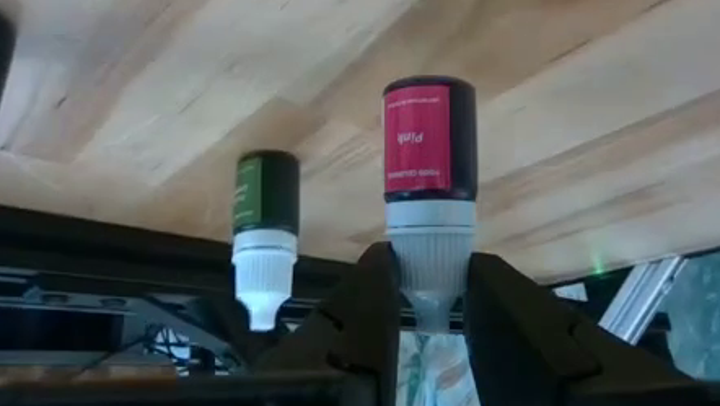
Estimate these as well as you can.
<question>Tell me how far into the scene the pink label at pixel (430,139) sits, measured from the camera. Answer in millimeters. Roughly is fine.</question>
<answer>96</answer>
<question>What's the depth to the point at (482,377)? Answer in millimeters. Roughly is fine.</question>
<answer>88</answer>
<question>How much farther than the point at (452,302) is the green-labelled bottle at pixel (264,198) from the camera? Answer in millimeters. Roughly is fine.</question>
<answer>52</answer>
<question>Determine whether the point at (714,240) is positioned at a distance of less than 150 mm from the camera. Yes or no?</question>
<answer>no</answer>
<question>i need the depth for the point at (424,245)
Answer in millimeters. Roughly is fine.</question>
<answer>97</answer>
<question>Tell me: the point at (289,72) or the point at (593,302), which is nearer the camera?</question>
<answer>point at (289,72)</answer>
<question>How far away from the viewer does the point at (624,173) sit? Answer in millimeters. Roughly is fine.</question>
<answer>183</answer>
